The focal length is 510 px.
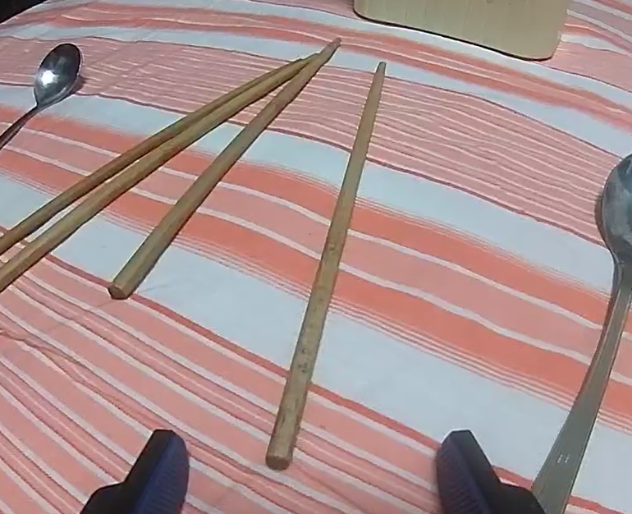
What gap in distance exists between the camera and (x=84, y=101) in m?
0.27

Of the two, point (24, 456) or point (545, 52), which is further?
point (545, 52)

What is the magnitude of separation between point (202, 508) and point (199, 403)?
3.0 centimetres

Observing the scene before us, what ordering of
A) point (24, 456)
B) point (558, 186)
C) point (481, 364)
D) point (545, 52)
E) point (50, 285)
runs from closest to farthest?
1. point (24, 456)
2. point (481, 364)
3. point (50, 285)
4. point (558, 186)
5. point (545, 52)

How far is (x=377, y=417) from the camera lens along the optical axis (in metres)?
0.13

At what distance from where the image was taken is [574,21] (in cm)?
39.8

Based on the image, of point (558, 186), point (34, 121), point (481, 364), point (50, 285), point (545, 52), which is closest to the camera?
point (481, 364)

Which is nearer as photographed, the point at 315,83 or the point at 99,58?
the point at 315,83

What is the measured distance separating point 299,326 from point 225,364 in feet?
0.08

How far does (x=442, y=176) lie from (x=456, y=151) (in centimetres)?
2.3

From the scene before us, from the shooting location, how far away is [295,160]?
0.692 ft

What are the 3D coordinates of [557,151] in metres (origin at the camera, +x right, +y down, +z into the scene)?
(0.119, -0.054, 0.225)

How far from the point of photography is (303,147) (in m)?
0.22

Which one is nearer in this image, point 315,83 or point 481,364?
point 481,364

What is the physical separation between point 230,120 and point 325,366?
0.15 m

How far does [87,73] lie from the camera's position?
0.30 meters

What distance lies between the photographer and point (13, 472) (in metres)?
0.11

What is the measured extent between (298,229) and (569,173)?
13.2 cm

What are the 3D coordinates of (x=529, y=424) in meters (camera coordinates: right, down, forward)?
(0.059, 0.045, 0.124)

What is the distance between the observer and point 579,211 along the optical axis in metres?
0.19

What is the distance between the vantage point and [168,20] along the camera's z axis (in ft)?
1.21

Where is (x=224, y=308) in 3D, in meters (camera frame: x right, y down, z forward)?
(-0.028, 0.016, 0.153)

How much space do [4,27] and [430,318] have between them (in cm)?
54.6
